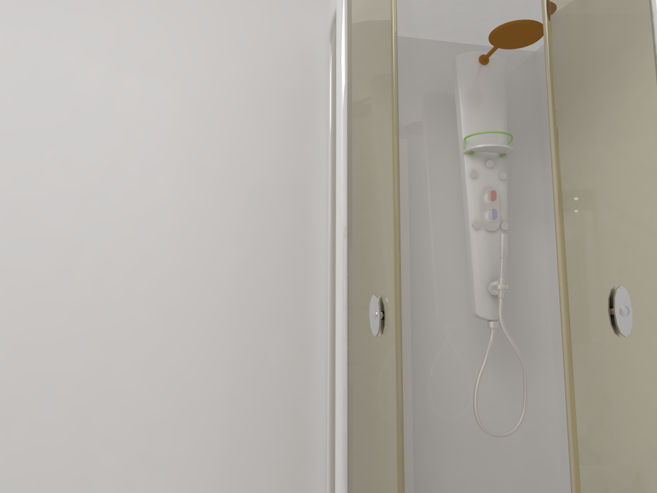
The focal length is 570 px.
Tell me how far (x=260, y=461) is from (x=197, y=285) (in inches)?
24.5

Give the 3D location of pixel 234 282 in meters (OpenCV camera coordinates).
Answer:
(-0.33, 0.12, 1.97)

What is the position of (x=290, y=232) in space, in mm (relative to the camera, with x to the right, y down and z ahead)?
(-134, -49, 2034)

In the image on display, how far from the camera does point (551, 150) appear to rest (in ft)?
4.29

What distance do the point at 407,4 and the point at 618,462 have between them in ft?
5.16

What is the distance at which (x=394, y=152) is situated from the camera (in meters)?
1.52

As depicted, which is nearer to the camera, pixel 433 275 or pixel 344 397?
pixel 344 397

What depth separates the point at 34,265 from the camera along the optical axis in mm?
1849

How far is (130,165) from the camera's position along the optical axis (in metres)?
1.96

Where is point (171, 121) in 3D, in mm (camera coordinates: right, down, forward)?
(-555, -441, 2012)

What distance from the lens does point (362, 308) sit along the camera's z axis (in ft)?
5.15

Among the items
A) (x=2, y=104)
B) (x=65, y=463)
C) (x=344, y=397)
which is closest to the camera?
(x=344, y=397)

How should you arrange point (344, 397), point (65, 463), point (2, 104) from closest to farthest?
point (344, 397), point (65, 463), point (2, 104)

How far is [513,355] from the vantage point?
210 cm

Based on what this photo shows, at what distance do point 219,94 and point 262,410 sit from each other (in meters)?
1.13

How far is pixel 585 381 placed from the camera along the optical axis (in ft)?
3.99

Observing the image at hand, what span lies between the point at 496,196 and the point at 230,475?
4.22 ft

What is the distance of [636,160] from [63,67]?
71.0 inches

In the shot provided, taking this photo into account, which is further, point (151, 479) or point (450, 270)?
point (450, 270)

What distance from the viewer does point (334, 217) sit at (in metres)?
1.83

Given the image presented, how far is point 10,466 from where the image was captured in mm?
1746

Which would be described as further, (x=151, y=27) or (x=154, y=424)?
(x=151, y=27)

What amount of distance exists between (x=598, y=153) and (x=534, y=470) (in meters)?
1.27
